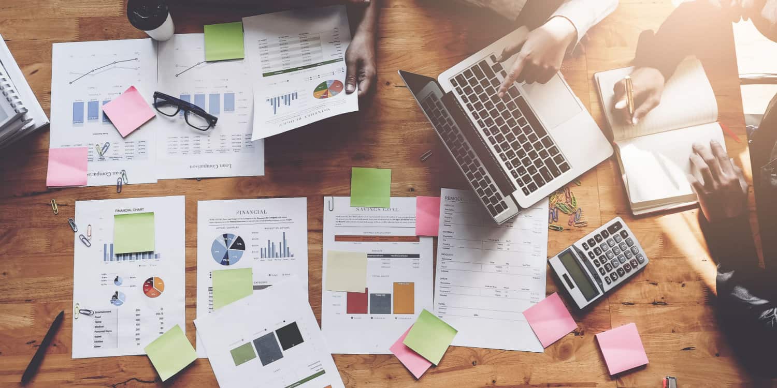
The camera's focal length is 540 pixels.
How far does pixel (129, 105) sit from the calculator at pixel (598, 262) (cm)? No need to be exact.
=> 91 centimetres
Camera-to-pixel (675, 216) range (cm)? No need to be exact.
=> 100 centimetres
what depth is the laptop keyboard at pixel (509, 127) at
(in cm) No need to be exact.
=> 97 centimetres
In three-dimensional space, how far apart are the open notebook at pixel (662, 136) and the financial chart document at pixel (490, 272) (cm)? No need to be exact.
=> 40 centimetres
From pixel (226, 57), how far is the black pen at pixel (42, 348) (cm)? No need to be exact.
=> 62 centimetres
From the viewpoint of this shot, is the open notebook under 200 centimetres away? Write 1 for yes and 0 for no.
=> 1
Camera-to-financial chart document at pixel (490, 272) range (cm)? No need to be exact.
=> 100 centimetres
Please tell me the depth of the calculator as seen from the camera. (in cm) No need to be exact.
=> 98 centimetres
